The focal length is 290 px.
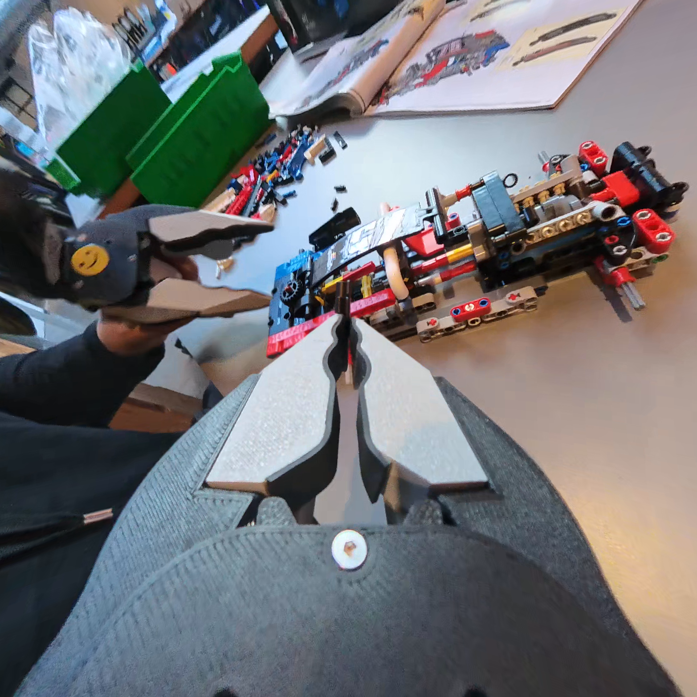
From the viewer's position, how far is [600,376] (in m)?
0.149

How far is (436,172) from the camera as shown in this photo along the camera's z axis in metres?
0.275

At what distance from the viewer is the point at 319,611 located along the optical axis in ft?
0.141

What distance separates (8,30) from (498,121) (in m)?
7.392

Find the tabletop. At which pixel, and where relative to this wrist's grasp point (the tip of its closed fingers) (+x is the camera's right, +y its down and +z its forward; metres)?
[565,396], offset (0.114, 0.039, 0.000)

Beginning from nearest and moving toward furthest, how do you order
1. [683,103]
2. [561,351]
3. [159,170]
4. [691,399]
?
[691,399]
[561,351]
[683,103]
[159,170]

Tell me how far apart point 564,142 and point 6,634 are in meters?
0.449

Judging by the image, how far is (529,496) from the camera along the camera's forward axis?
6.2 centimetres

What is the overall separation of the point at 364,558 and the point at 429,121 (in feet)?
1.297

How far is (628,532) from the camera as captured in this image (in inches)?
4.81

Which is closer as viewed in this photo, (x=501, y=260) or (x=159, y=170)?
(x=501, y=260)

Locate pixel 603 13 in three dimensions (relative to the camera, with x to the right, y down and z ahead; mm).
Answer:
(217, -286, 250)

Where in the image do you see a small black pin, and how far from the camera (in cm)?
(342, 298), 14.2 cm

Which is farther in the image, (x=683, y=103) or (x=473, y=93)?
(x=473, y=93)

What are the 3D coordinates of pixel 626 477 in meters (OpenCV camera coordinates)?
(0.123, 0.057, 0.129)

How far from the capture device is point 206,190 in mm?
567

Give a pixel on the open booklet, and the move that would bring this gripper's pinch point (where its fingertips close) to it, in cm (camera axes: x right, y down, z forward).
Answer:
[471,56], offset (13.5, -30.3, 16.6)

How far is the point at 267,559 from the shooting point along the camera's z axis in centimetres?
4.8

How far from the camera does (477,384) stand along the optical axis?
178 mm

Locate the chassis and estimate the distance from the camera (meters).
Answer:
(471,245), 0.173 meters

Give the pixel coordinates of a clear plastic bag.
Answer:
(75, 64)

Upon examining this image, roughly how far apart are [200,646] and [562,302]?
20.9cm
